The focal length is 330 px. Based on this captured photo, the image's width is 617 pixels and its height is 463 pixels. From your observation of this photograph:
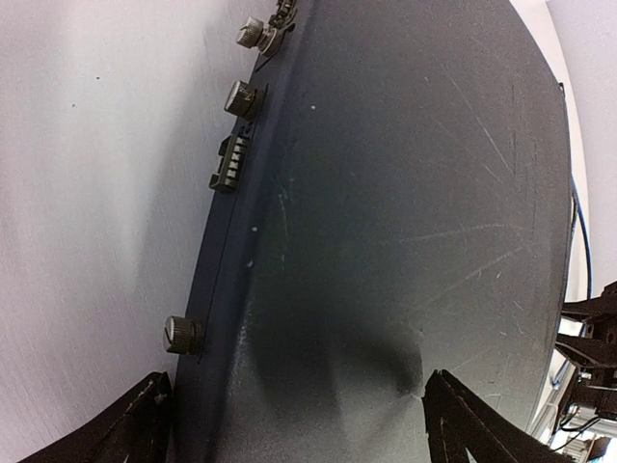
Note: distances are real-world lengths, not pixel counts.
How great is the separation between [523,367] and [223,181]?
208 mm

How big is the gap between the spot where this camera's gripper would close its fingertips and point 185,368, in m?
0.035

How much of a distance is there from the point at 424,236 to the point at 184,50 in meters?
0.101

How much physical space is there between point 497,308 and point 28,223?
182mm

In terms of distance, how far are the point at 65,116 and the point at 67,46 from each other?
0.081 ft

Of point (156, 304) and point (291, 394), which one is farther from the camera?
point (156, 304)

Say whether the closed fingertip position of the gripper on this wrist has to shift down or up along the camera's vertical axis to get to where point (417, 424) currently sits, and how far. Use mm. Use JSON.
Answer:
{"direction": "down", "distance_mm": 20}

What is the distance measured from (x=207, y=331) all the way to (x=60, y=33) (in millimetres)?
105

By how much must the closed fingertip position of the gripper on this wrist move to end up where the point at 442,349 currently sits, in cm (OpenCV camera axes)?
(5.1, -0.9, 1.0)

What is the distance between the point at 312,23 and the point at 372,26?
0.072ft

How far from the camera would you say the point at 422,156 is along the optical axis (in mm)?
94

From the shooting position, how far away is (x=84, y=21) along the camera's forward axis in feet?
0.258

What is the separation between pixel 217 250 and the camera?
3.31 inches

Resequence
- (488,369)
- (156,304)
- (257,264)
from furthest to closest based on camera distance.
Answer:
(488,369) > (156,304) > (257,264)

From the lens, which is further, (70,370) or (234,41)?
(234,41)

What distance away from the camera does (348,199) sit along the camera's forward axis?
3.15 inches

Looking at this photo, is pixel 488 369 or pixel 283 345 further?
pixel 488 369

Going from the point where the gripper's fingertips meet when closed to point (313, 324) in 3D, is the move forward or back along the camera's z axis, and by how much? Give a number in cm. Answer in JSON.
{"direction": "back", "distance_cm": 1.8}

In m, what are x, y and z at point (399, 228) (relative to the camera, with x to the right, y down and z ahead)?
(0.028, 0.001, 0.089)

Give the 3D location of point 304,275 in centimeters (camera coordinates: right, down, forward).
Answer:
(0.1, 1.1, 7.3)

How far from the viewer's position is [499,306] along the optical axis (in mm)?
129

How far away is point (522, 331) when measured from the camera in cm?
15.2

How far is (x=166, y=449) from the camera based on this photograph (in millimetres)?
82

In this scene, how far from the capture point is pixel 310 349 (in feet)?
0.244

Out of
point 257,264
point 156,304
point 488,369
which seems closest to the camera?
point 257,264

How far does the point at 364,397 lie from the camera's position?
8.4cm

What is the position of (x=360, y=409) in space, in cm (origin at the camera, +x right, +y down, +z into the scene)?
(1.8, 5.3, 8.4)
